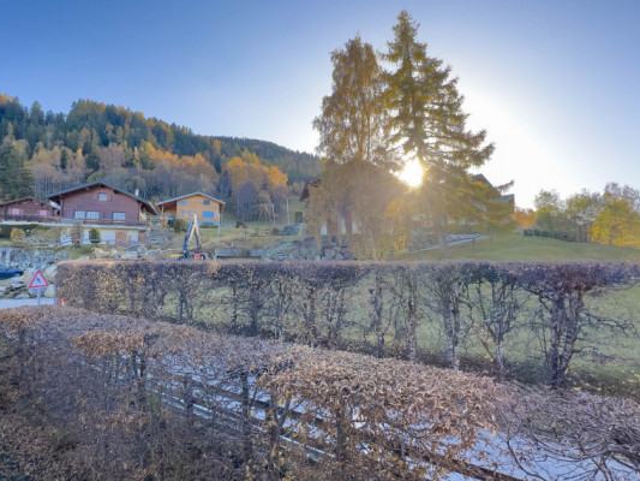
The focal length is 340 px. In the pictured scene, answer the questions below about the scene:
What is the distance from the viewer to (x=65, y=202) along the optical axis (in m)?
39.1

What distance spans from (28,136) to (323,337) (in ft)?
331

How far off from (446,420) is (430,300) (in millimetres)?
4895

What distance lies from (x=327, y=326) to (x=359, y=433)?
4858mm

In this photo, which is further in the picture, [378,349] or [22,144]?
[22,144]

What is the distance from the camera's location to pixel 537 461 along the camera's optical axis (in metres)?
2.10

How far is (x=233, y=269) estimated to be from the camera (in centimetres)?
780

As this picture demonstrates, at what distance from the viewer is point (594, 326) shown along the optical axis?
17.9 feet

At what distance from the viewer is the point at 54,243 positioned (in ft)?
103

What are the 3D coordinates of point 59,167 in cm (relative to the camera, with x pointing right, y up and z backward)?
(-5171, 1439, -6457)

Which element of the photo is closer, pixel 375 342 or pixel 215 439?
pixel 215 439

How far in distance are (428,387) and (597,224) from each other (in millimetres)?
39317

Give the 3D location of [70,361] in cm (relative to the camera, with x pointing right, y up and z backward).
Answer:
(-306, -147, -399)

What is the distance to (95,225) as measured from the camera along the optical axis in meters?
38.0

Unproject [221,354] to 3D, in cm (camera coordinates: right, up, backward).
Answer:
(-91, -105, -307)

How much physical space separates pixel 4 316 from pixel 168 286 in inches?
138

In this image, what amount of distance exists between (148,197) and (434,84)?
204ft

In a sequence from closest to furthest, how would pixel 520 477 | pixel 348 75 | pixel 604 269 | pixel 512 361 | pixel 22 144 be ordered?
pixel 520 477
pixel 604 269
pixel 512 361
pixel 348 75
pixel 22 144

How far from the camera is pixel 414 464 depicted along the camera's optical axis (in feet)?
7.15

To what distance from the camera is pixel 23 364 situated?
4945 mm

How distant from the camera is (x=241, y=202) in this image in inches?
2570

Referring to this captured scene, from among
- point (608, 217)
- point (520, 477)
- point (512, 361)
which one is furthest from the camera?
point (608, 217)
